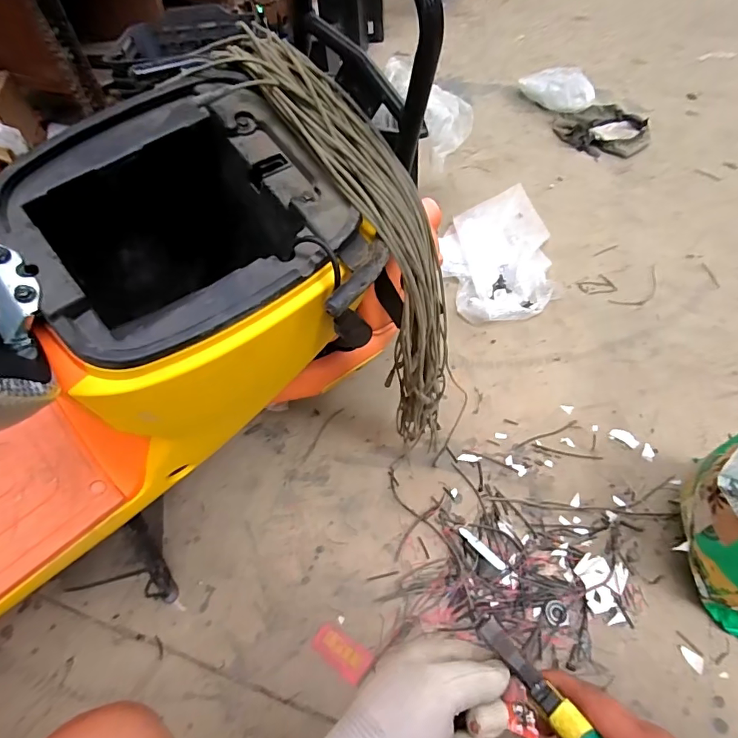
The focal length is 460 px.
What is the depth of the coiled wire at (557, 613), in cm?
72.1
